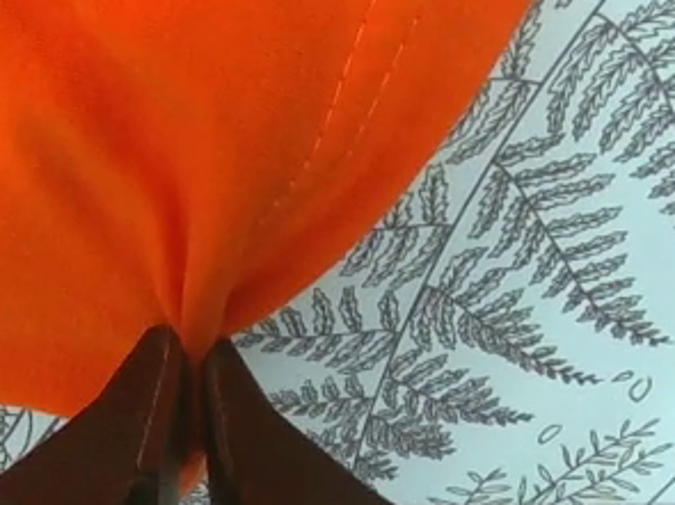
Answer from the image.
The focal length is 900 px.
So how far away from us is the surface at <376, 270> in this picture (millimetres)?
143 millimetres
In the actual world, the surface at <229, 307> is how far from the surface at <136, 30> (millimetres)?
46 millimetres
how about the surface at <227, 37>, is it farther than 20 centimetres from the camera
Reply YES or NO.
NO
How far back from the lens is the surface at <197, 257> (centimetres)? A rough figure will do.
13 centimetres
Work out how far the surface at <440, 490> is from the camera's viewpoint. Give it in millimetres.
171 millimetres
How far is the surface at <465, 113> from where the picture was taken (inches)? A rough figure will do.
5 inches
